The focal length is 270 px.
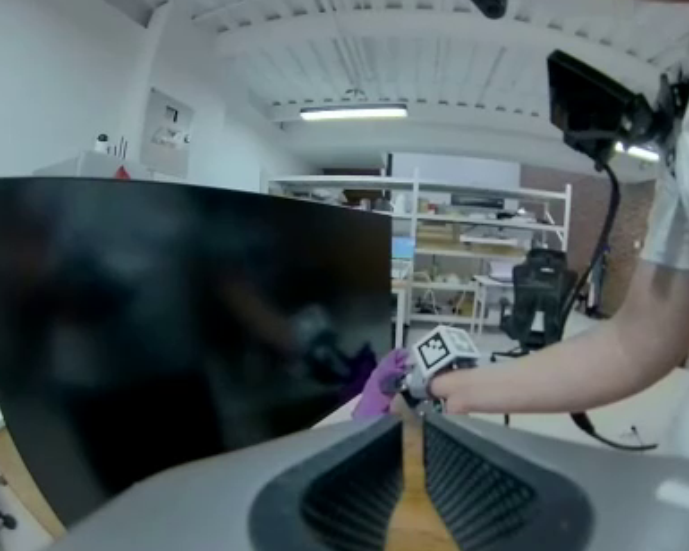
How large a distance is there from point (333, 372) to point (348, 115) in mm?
2714

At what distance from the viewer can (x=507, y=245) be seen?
2538 millimetres

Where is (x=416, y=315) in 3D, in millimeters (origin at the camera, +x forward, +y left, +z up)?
(3018, -818, -468)

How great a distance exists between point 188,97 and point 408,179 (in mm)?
2191

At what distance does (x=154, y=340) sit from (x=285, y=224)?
20.2cm

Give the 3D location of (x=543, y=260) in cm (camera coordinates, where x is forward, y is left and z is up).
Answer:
(168.2, -146.8, 12.7)

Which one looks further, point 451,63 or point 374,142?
point 374,142

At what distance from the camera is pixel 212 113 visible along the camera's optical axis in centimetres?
207.2

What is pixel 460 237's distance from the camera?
278.3 centimetres

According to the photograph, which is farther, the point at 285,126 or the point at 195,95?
the point at 285,126

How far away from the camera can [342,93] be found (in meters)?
2.819

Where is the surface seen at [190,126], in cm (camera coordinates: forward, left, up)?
(188.7, 121.5, 113.6)

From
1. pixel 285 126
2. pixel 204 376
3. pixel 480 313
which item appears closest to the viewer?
pixel 204 376

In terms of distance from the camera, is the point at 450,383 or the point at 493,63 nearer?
the point at 450,383

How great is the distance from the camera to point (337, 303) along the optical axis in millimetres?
438

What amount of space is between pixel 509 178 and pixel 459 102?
1.727m

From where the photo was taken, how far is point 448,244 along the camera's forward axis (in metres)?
2.873

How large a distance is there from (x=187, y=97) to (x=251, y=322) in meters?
2.301

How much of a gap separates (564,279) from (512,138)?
2.228 meters

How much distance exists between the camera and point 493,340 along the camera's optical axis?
2624 mm

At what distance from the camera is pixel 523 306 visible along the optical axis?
1.789m

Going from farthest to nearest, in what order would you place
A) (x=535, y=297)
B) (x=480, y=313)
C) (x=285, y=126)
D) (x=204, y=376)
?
1. (x=285, y=126)
2. (x=480, y=313)
3. (x=535, y=297)
4. (x=204, y=376)

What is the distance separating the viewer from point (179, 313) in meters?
0.260
